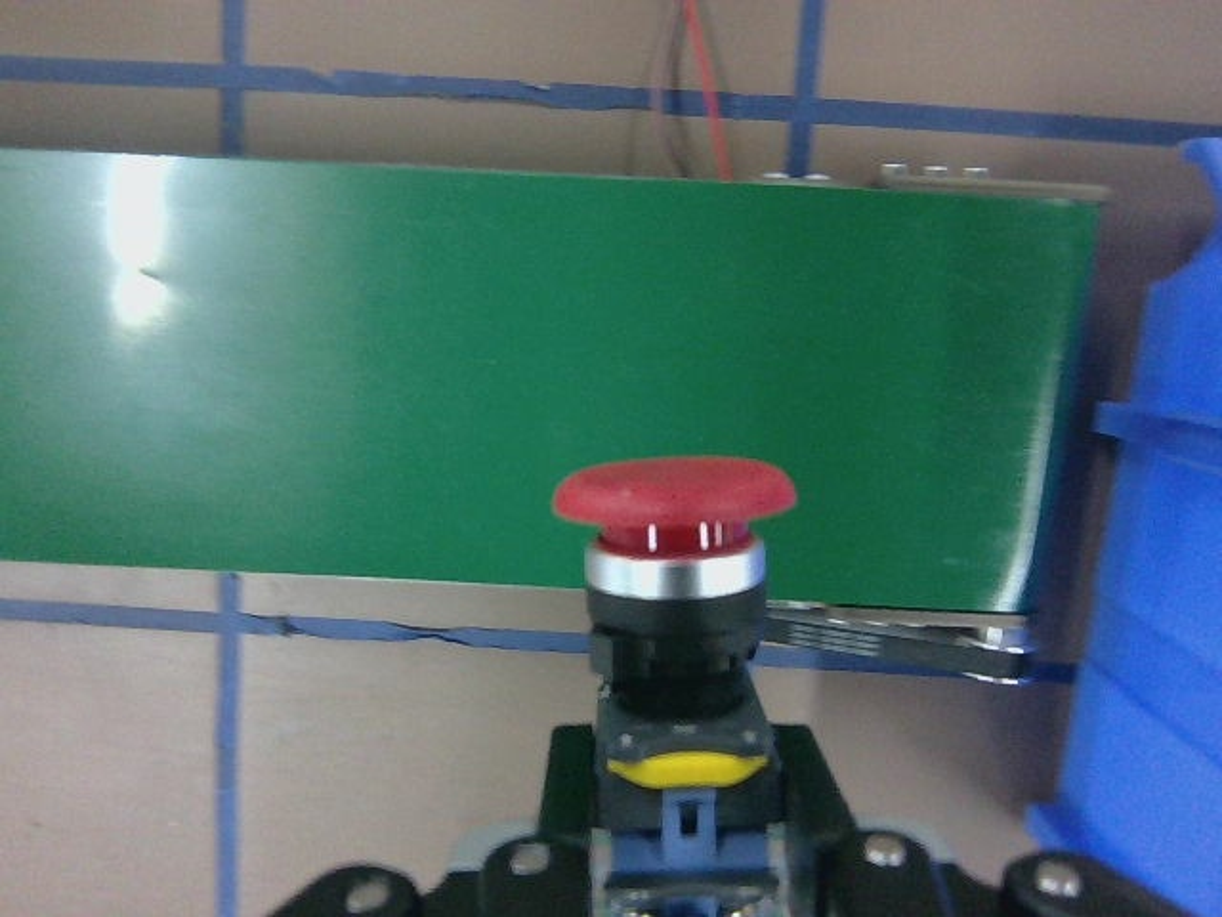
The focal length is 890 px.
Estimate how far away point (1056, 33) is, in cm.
36.2
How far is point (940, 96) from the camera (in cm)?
36.7
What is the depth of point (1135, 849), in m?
0.35
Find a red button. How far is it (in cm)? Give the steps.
Position in the image: (659, 507)
Opposite edges: (558, 515), (795, 498)
Span in the image = √((795 − 558)² + (515 − 498)²) = 238 px
Real span ≈ 4.0 cm
Depth = focal length × real span / span in the image = 890 × 4.0 / 238 = 15.0 cm
